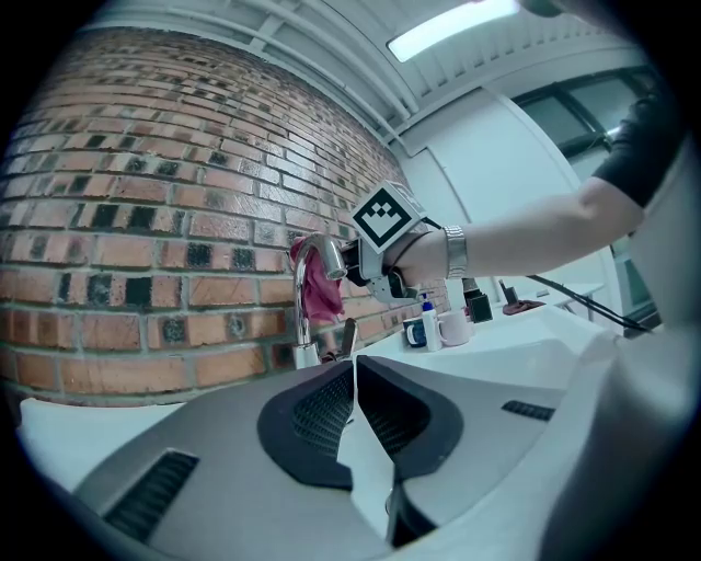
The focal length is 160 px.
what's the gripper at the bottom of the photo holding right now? nothing
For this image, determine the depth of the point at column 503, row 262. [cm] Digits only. 15.5
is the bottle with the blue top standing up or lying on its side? it's standing upright.
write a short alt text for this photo a wrist-camera view of a sink beside a brick wall, with a person's arm reaching in and a pink cloth near the tap.
